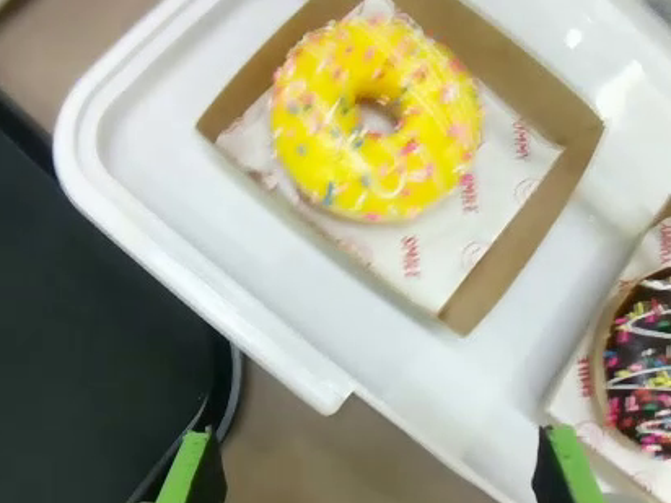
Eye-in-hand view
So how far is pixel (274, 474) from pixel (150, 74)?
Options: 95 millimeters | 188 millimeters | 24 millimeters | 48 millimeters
188 millimeters
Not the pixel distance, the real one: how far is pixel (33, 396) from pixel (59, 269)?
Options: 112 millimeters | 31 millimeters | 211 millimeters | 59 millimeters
59 millimeters
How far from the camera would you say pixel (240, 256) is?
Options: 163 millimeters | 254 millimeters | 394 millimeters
254 millimeters
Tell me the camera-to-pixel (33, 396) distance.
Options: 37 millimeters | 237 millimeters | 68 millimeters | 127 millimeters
237 millimeters
